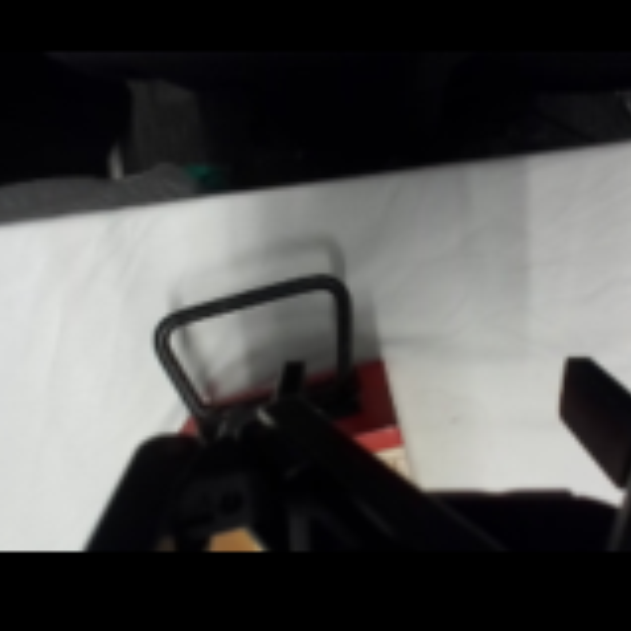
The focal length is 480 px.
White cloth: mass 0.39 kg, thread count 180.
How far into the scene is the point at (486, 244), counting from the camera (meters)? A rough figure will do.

0.27

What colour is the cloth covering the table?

The cloth is white.

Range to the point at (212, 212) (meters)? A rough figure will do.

0.28

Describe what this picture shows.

A dim, blurry view looks down on a white-covered table, with a black loop-shaped frame above a red and pale item and dark gripper parts in the foreground.

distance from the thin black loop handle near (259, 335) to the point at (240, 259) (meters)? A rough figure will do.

0.05

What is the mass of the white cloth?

The white cloth has a mass of 0.39 kg.

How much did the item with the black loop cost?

Can't tell from the photo.

